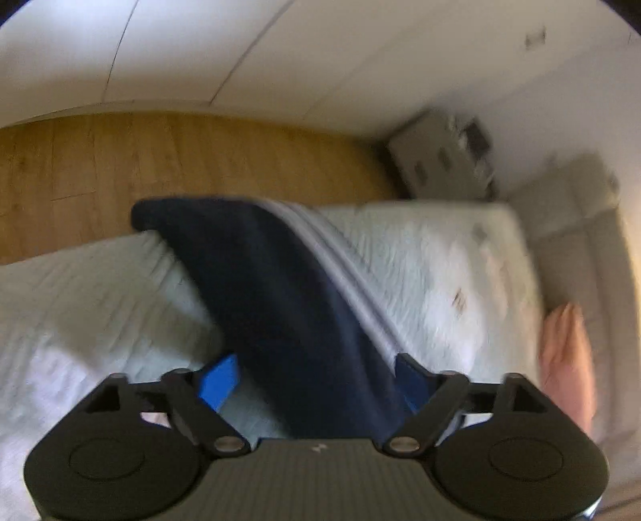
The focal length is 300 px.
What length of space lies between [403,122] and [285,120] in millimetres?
640

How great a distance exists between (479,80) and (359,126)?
666 millimetres

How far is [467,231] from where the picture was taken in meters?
0.482

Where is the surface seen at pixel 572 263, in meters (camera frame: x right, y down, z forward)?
(1.159, -0.089, 1.009)

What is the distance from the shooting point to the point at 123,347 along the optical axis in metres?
0.115

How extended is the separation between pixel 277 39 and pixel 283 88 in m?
0.231

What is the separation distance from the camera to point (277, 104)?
91.8 centimetres

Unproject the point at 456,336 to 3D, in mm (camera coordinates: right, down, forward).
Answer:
(158, 62, 323)

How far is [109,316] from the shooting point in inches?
4.52

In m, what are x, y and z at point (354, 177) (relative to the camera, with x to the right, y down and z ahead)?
(0.145, -0.465, 1.254)

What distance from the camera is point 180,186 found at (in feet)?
2.320

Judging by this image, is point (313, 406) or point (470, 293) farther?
point (470, 293)

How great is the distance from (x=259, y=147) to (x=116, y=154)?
0.491 m

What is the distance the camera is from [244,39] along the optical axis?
57.1cm

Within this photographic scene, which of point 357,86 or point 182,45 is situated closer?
point 182,45

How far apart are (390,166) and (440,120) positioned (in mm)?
416

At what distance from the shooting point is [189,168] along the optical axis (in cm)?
73.5

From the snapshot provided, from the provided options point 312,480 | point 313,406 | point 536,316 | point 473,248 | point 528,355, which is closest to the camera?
point 312,480

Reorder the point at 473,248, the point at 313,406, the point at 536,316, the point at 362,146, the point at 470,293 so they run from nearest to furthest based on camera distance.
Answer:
the point at 313,406
the point at 470,293
the point at 473,248
the point at 536,316
the point at 362,146

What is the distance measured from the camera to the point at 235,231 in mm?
157

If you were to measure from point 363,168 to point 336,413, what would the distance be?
1.339 metres

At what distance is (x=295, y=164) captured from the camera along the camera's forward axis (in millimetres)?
1023
